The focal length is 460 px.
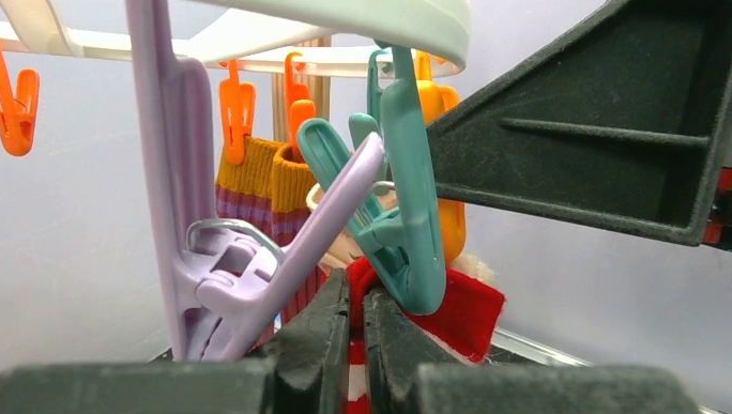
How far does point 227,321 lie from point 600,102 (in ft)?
0.355

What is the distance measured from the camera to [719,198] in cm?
11.6

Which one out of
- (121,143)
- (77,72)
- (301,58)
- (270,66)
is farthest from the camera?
(121,143)

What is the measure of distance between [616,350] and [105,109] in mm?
716

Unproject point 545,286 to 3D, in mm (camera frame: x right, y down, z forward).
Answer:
(254, 113, 651)

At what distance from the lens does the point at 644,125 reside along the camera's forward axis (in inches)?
4.73

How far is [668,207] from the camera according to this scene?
0.115 m

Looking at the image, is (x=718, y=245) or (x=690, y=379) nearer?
(x=718, y=245)

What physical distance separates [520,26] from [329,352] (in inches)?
22.30

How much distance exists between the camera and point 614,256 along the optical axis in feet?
1.900

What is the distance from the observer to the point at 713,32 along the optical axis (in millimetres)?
112

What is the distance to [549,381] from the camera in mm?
32

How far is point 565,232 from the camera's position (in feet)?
1.990

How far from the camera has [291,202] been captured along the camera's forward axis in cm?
30.4

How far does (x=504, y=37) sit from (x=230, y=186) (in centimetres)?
40.5

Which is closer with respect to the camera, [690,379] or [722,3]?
[722,3]

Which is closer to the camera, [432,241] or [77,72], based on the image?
[432,241]

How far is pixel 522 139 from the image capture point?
0.425 ft

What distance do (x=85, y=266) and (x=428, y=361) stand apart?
1.882ft

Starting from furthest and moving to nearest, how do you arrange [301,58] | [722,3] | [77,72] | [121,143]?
[121,143], [77,72], [301,58], [722,3]

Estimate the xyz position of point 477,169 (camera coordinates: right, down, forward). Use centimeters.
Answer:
(3.2, -1.1, 13.4)

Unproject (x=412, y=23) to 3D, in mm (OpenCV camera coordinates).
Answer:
(9, -35, 91)

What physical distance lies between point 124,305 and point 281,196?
0.405 metres
